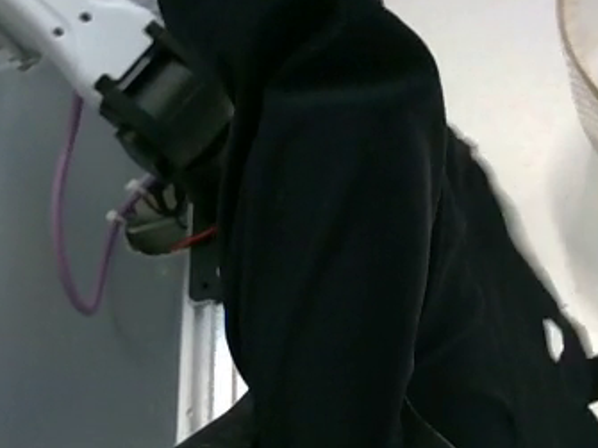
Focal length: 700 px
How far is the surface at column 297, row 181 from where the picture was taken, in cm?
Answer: 8.4 cm
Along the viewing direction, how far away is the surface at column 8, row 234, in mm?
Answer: 671 mm
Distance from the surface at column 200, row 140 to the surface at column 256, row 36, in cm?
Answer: 38.9 cm
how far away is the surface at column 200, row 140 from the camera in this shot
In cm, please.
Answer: 47.1 cm
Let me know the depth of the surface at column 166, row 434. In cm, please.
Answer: 49.0 cm
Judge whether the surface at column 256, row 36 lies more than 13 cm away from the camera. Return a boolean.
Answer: False
